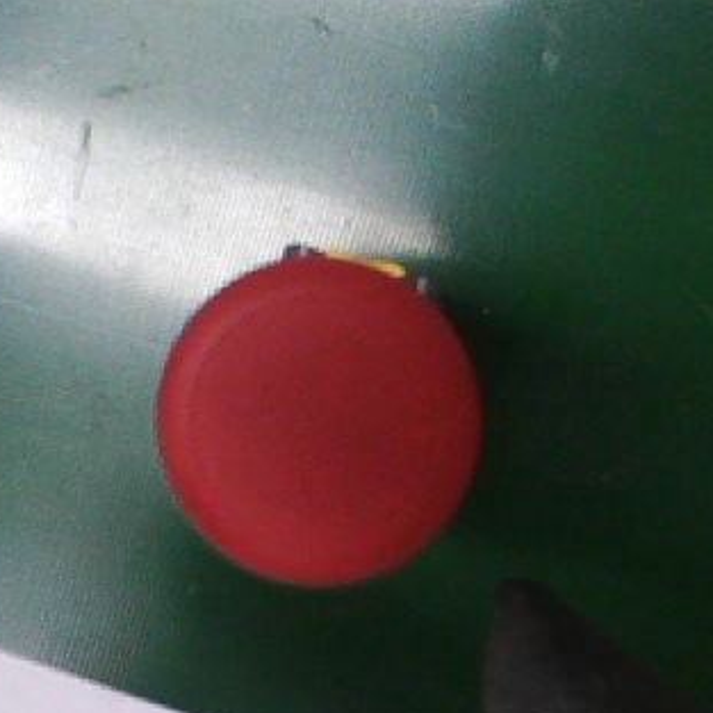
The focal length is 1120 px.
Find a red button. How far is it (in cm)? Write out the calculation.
Position in the image: (320, 415)
Edge pixels: (166, 471), (473, 369)
Apparent span = √((473 - 166)² + (471 - 369)²) = 324 px
Actual span ≈ 4.0 cm
Depth = focal length · actual span / apparent span = 1120 · 4.0 / 324 = 13.8 cm
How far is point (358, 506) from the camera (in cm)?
13.5
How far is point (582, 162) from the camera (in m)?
0.195
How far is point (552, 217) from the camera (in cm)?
19.6
